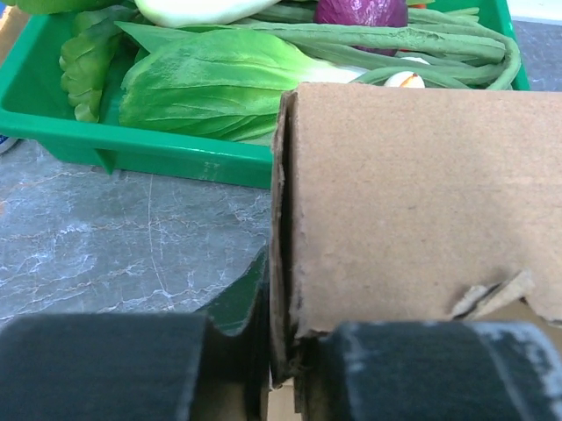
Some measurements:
Since the paper box at (x=418, y=196) won't move, the tray at (x=143, y=148) must go to the right in the image to meet it.
toward the paper box at (x=418, y=196), the camera-relative depth direction for the tray at (x=143, y=148): closer
